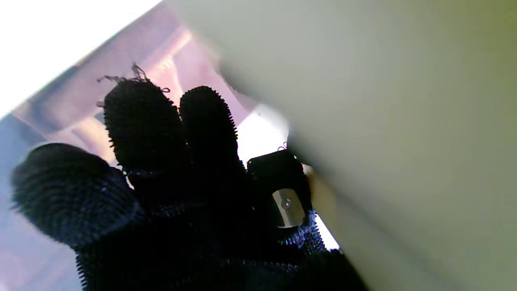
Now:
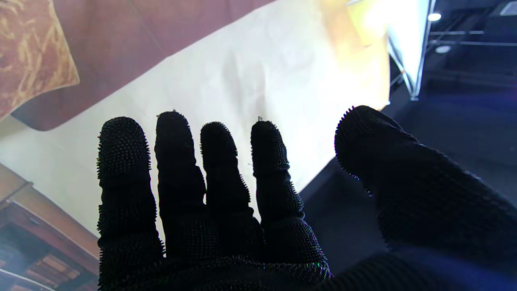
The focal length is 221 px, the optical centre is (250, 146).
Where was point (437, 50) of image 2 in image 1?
out of view
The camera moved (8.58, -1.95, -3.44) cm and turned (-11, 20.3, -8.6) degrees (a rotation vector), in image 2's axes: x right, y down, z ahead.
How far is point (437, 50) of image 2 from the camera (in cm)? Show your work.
In image 1: out of view, so can't triangulate
Depth ≈ 282.9 cm
